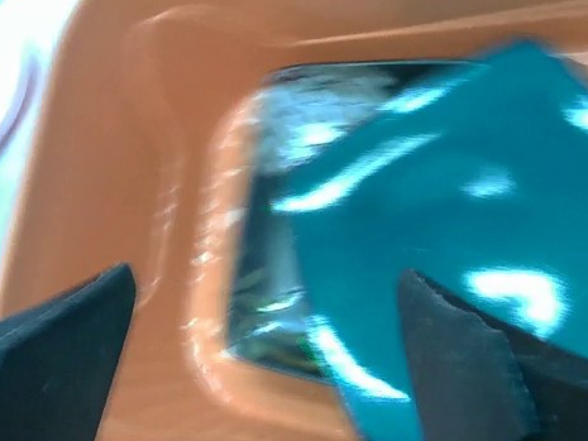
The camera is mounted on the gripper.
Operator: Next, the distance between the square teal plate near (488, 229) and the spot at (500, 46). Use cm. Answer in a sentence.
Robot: Going straight from the square teal plate near (488, 229) to the spot at (500, 46) covers 10.6 centimeters.
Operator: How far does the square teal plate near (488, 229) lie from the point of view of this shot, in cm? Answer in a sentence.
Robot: In camera coordinates, the square teal plate near (488, 229) has a depth of 25.1 centimeters.
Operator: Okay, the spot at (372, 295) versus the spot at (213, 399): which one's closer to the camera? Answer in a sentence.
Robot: Comparing how far the spot at (372, 295) and the spot at (213, 399) are from the camera, the nearer is the spot at (372, 295).
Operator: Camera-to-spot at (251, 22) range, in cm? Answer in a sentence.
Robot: The spot at (251, 22) has a depth from the camera of 30.6 centimeters.
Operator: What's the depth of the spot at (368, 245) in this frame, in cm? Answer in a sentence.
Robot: From where the picture was taken, the spot at (368, 245) is about 27.8 centimeters away.
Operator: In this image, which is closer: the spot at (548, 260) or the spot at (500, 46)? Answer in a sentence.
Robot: Between the spot at (548, 260) and the spot at (500, 46), the one that comes first in depth is the spot at (548, 260).
